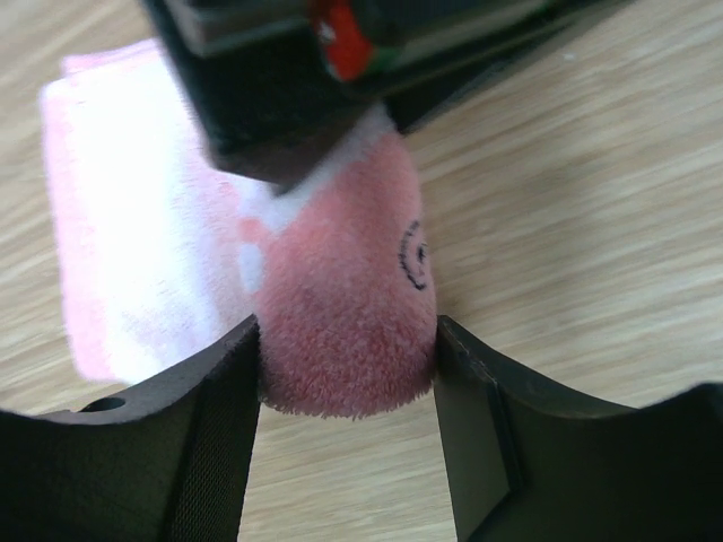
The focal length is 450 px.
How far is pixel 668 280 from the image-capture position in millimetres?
136

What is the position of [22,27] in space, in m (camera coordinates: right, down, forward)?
(-0.142, -0.102, 0.183)

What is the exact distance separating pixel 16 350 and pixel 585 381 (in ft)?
0.80

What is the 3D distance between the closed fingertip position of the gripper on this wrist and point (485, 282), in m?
0.05

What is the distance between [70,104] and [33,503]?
0.550 ft

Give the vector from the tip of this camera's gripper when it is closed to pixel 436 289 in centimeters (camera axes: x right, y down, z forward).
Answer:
(2.9, -1.3, 0.5)

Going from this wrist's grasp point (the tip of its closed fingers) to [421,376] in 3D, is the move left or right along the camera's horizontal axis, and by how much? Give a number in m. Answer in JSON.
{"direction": "right", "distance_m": 0.020}

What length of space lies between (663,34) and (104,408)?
169mm

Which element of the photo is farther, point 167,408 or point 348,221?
point 348,221

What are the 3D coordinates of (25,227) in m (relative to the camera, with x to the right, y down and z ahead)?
(-0.150, -0.021, 0.196)

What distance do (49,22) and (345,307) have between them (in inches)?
7.08

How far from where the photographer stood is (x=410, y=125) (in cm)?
10.3

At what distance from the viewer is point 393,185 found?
11.0 centimetres

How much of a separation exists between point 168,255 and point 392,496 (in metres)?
0.12

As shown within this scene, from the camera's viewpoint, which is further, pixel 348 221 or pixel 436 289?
pixel 436 289

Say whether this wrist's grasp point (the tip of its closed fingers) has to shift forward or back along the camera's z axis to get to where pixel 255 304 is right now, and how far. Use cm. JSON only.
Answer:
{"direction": "back", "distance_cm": 2.6}

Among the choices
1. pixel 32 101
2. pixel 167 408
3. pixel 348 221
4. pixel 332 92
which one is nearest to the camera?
pixel 332 92

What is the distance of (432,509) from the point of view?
0.539 ft

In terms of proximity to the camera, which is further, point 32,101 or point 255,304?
point 32,101

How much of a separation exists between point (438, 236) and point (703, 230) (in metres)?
0.08

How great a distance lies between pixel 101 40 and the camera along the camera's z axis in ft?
0.57

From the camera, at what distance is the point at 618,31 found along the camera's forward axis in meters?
0.13

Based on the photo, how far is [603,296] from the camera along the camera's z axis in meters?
0.14

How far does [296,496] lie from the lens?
0.18m

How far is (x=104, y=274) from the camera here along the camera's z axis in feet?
0.54

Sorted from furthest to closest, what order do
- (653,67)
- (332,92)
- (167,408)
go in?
1. (653,67)
2. (167,408)
3. (332,92)

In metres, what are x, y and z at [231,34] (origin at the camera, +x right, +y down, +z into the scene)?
(-0.012, -0.022, 0.040)
